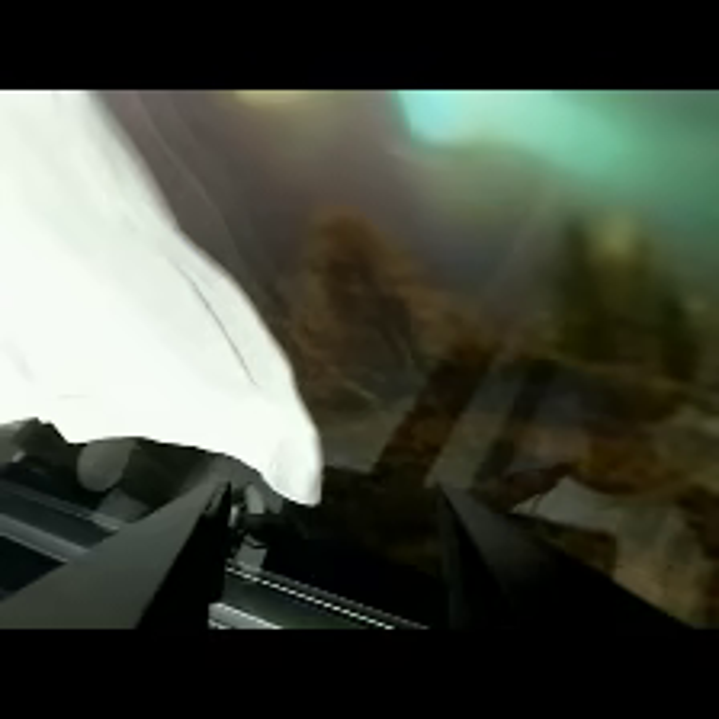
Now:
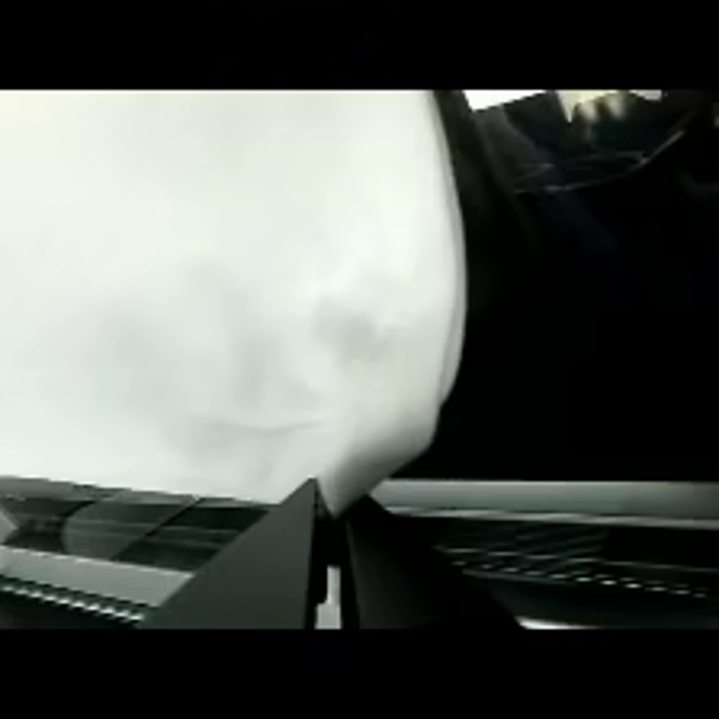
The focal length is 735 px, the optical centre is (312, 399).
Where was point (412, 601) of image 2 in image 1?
on the gripper
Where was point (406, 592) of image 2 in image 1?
on the gripper
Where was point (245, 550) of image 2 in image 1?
on the gripper
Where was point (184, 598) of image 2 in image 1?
on the gripper
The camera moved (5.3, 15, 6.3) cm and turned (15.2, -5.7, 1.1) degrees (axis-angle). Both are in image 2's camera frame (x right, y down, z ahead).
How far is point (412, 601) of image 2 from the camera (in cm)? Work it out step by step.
In image 1: it moves with the camera, so can't triangulate
Estimated depth ≈ 12.9 cm
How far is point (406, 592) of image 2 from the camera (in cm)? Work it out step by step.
In image 1: it moves with the camera, so can't triangulate
Estimated depth ≈ 13.2 cm
